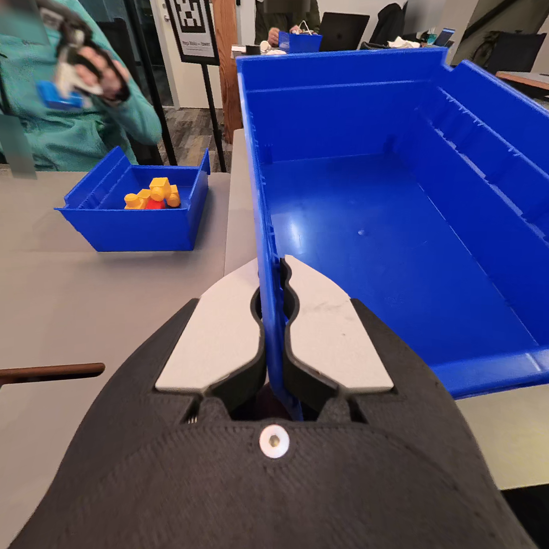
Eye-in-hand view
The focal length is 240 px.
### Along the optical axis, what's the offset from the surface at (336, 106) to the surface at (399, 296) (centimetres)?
-6.1 cm

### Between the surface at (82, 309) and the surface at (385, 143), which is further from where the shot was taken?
the surface at (82, 309)

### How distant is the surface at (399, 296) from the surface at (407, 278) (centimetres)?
2.0 cm

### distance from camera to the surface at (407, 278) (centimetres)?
20.9 cm

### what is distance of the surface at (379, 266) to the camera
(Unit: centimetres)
21.7 cm

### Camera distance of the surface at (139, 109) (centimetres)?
64.6 cm

